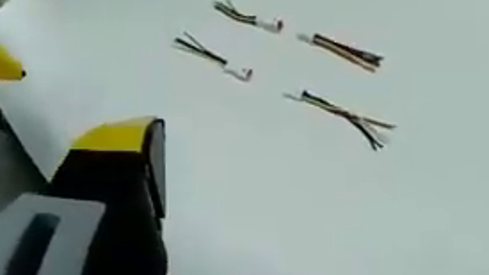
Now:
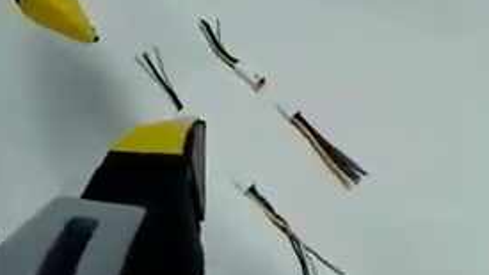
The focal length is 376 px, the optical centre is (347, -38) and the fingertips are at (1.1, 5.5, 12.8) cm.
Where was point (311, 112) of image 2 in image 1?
[325, 32]
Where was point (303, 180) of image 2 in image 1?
[341, 76]
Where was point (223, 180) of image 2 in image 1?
[277, 95]
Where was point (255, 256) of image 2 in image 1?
[324, 138]
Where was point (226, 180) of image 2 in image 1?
[280, 95]
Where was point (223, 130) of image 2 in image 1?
[265, 64]
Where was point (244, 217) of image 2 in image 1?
[305, 115]
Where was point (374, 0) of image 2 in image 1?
out of view
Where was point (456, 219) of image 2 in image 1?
[470, 71]
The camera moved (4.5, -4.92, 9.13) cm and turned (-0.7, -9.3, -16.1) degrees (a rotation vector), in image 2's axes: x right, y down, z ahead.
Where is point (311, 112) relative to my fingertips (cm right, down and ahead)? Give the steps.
Same point in image 1: (325, 32)
Lens distortion: too large to triangulate
Depth by eye ~ 26.1 cm
Right of the camera ~ -2.7 cm
Down from the camera ~ 11.1 cm
From the fingertips = (right, down, depth) - fingertips = (-2.7, 11.1, 26.1) - (1.1, 5.5, 12.8) = (-3.8, 5.6, 13.3) cm
Would closing now pinch that exact spot? no
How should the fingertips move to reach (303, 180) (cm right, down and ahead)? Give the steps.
Same point in image 1: (341, 76)
Lens distortion: too large to triangulate
Depth by eye ~ 21.3 cm
Right of the camera ~ -2.9 cm
Down from the camera ~ 14.2 cm
From the fingertips = (right, down, depth) - fingertips = (-2.9, 14.2, 21.3) - (1.1, 5.5, 12.8) = (-4.0, 8.7, 8.5) cm
Would closing now pinch that exact spot? no
